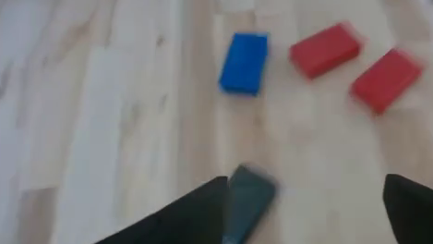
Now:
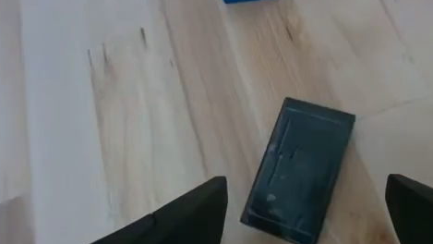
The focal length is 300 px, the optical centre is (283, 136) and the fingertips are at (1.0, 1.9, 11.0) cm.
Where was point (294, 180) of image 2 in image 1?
[235, 214]
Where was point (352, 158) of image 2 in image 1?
[270, 213]
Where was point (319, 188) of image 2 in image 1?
[245, 225]
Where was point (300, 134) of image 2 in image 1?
[240, 189]
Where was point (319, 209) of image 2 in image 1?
[242, 237]
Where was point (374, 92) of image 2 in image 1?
[297, 173]
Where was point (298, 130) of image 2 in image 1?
[239, 186]
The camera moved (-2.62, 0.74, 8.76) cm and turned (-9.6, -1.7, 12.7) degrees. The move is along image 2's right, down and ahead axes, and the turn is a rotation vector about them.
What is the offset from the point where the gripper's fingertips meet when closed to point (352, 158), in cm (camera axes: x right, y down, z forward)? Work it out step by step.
Match in image 1: (270, 213)
Lens distortion: small
With the camera's turn undone = (270, 213) rotated by (9.6, 1.7, -12.7) degrees = (290, 162)
Shift in x = 290 - 352 = -62 px
Pixels from centre = 290 - 283 = 7 px
Depth = (focal length · move right - pixels from centre · move ahead) / shift = (300 · (-2.62) - 7 · 8.76) / (-62) = (-786 - 61.32) / (-62) = -847.32 / (-62) = 13.7 cm
Right of the camera = (x - centre x) · depth / focal length = (352 - 283) · 13.7 / 300 = 3.2 cm
Down from the camera = (y - centre y) · depth / focal length = (158 - 136) · 13.7 / 300 = 1.0 cm
Offset = (right, down, depth) - fingertips = (3.2, 1.0, 13.7) - (1.0, 1.9, 11.0) = (2.2, -0.9, 2.7) cm
Between the fingers? no
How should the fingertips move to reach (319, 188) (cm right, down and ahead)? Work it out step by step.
Match in image 1: (245, 225)
Lens distortion: small
With the camera's turn undone = (245, 225) rotated by (9.6, 1.7, -12.7) degrees = (269, 178)
Shift in x = 269 - 319 = -50 px
Pixels from centre = 269 - 283 = -14 px
Depth = (focal length · move right - pixels from centre · move ahead) / shift = (300 · (-2.62) - (-14) · 8.76) / (-50) = (-786 - (-122.64)) / (-50) = -663.36 / (-50) = 13.3 cm
Right of the camera = (x - centre x) · depth / focal length = (319 - 283) · 13.3 / 300 = 1.6 cm
Down from the camera = (y - centre y) · depth / focal length = (188 - 136) · 13.3 / 300 = 2.3 cm
Offset = (right, down, depth) - fingertips = (1.6, 2.3, 13.3) - (1.0, 1.9, 11.0) = (0.6, 0.4, 2.3) cm
Between the fingers? no
